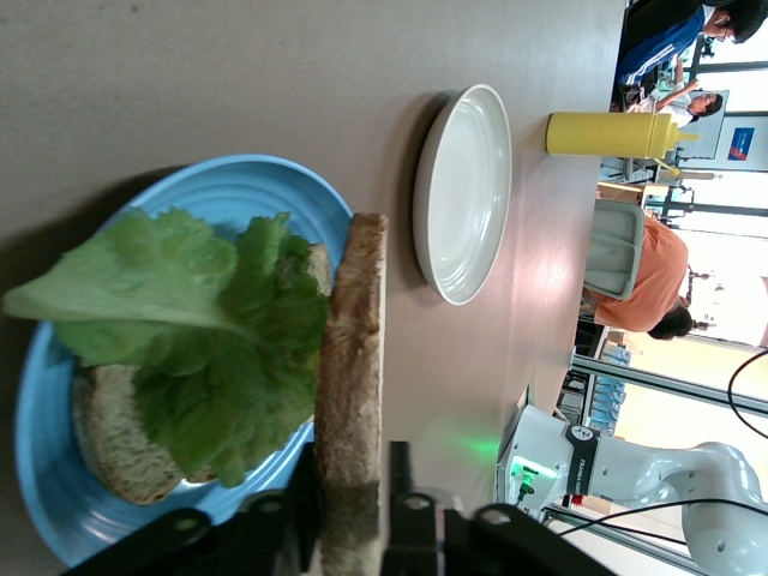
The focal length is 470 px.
[request] For a straight-on approach to the bread slice seen at column 348, row 408, what lateral and vertical repositioning does the gripper need first? (in millimeters)
[reply] Left 0 millimeters, then up 34 millimeters
[request] Is it a move to the right to line the TCP up with the blue plate seen at column 78, row 519? Answer yes or no.
[reply] No
